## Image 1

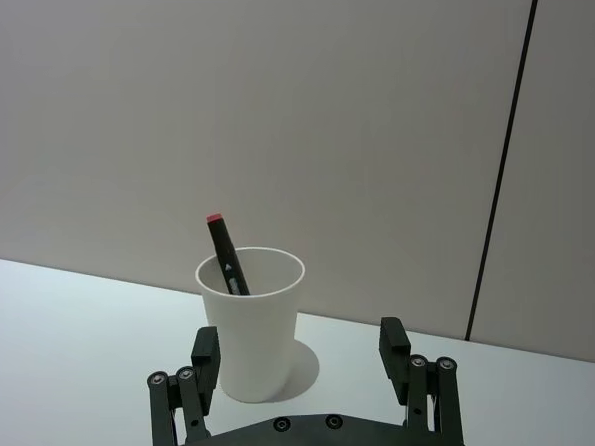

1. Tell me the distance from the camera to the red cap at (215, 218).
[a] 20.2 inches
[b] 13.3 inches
b
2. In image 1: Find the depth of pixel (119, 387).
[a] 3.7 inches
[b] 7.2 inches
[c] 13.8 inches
c
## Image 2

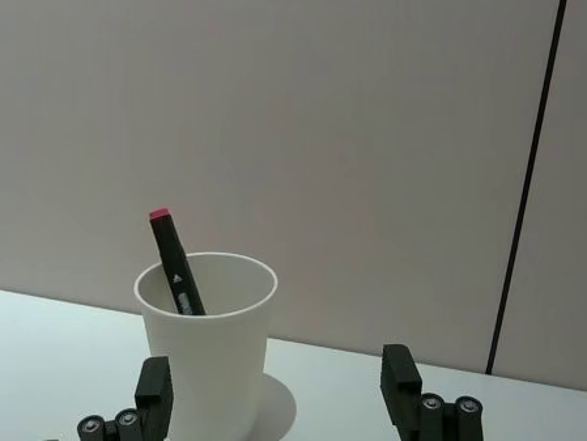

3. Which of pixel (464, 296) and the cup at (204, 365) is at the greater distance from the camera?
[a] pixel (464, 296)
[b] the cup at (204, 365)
a
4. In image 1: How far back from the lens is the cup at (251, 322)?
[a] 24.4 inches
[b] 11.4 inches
b
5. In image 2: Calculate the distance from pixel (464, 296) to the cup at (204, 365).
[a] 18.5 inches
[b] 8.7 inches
b
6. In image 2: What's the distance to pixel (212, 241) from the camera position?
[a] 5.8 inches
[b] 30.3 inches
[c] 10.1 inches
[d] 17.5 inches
d
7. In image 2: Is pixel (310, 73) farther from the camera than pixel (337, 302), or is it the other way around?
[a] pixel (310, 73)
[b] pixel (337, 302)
b
